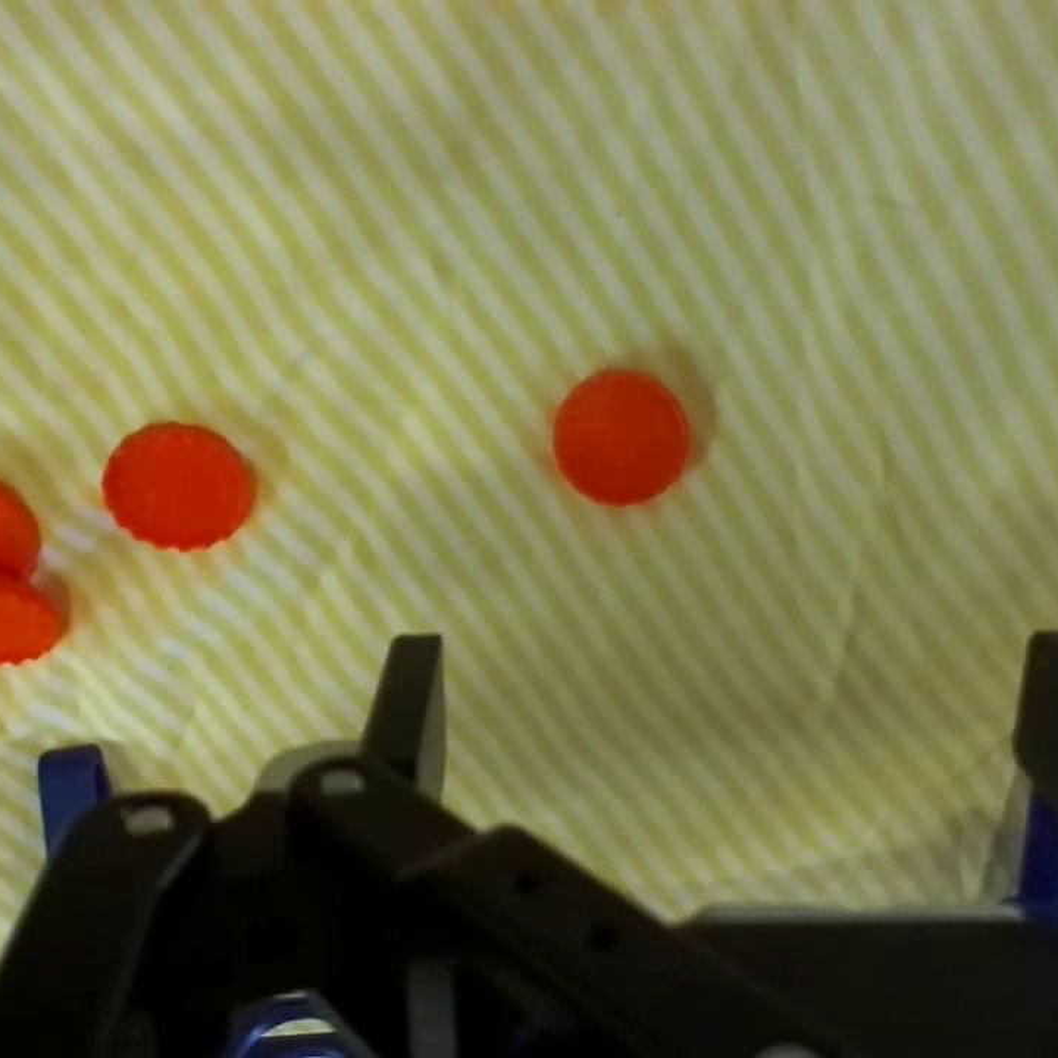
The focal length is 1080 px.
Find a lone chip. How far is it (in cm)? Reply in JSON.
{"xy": [622, 435], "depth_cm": 24.8}
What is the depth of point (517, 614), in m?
0.265
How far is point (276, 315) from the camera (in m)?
0.235
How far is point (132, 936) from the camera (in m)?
0.092
